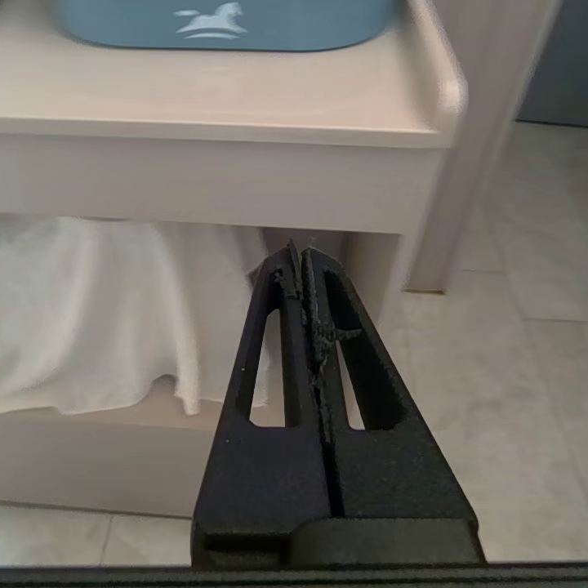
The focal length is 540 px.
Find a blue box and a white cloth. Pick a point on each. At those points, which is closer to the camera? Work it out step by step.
Blue box: pixel (251, 25), depth ≈ 45.0 cm
White cloth: pixel (45, 309), depth ≈ 69.7 cm
Depths: 45.0 < 69.7
Closer: blue box
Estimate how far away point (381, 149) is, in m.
0.399
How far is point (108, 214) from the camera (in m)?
0.466
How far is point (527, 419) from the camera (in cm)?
121.0
